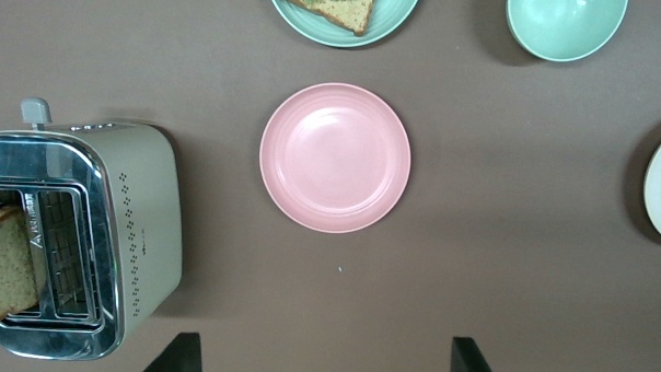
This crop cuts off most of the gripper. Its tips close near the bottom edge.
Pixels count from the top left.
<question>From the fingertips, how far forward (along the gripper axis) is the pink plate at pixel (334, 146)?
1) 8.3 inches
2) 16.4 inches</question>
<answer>2</answer>
